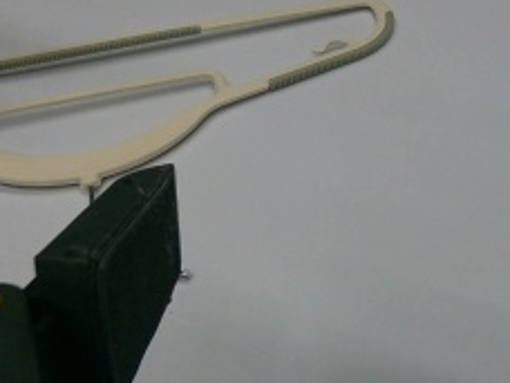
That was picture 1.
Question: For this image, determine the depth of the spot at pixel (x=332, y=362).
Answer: 0.167 metres

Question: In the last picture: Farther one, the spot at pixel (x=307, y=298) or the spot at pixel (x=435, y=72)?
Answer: The spot at pixel (x=435, y=72)

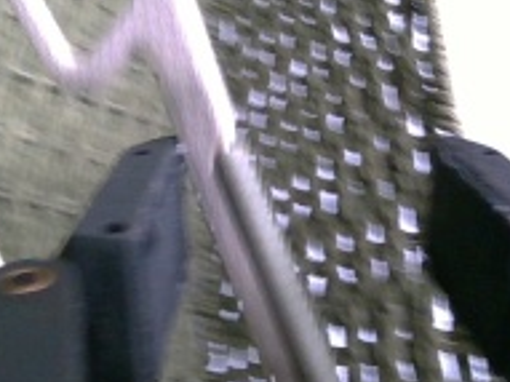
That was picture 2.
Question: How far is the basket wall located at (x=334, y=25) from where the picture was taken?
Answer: 0.204 metres

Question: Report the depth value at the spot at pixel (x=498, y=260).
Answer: 0.084 metres

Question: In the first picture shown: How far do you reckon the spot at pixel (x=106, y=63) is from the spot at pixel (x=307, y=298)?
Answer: 0.215 metres

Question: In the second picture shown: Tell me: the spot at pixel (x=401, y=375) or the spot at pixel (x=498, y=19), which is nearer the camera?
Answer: The spot at pixel (x=401, y=375)

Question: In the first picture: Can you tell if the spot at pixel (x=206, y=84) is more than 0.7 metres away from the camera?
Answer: No

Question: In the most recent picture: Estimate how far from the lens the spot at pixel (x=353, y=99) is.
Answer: 0.185 metres

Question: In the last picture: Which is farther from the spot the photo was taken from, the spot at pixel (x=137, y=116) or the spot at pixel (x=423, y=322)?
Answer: The spot at pixel (x=137, y=116)

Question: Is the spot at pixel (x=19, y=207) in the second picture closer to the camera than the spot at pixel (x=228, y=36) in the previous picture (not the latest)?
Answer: Yes

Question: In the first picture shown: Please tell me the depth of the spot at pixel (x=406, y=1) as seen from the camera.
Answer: 0.356 metres

